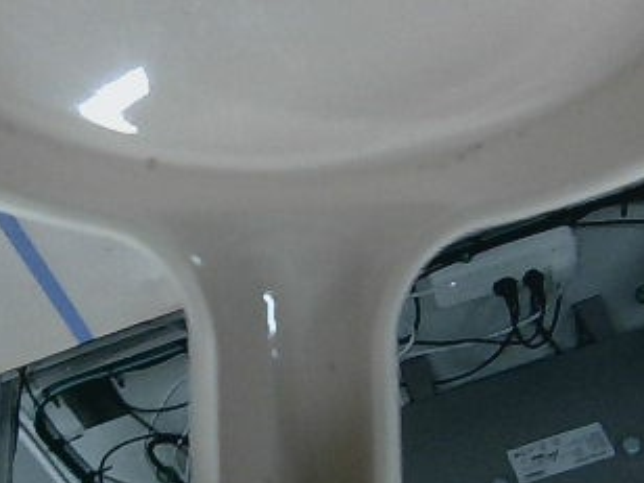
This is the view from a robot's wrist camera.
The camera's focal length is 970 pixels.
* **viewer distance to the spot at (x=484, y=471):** 142.9 cm
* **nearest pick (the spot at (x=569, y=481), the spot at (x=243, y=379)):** The spot at (x=243, y=379)
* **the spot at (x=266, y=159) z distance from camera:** 18.5 cm
